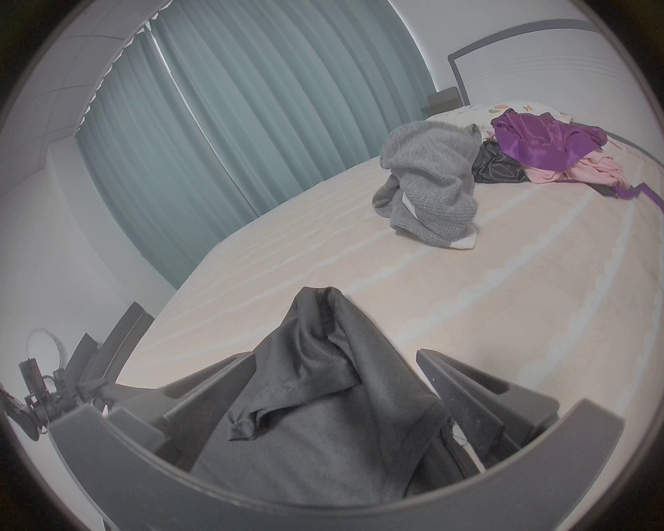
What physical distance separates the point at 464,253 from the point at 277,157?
136.0 cm

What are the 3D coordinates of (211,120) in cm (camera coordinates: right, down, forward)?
(-88.0, -105.9, 92.8)

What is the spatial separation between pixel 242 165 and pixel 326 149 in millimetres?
638

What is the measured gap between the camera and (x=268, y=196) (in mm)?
1307

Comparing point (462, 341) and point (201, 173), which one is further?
point (201, 173)

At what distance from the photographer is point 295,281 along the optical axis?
0.883 feet

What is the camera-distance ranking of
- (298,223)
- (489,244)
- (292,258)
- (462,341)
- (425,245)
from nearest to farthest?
(462,341) → (489,244) → (425,245) → (292,258) → (298,223)

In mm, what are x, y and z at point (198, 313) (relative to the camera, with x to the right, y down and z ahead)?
(-324, 117, 367)

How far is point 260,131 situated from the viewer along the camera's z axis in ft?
3.385

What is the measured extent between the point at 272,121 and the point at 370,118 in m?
0.692

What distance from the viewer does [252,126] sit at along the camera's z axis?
1001mm

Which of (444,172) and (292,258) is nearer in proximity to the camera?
(444,172)

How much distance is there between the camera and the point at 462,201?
0.486ft

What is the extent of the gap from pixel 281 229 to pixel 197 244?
1548mm

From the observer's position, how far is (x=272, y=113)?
968 millimetres

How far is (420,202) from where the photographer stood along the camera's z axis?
172 millimetres

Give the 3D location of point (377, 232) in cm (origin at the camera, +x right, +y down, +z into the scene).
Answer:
(7.0, -5.1, 26.7)

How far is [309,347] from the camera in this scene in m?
0.129

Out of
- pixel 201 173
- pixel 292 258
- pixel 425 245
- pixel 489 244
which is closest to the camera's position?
pixel 489 244

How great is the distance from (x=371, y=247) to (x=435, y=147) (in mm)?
162

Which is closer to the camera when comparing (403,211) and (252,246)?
(403,211)

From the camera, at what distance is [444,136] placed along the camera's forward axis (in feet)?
0.649

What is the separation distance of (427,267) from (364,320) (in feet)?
0.307
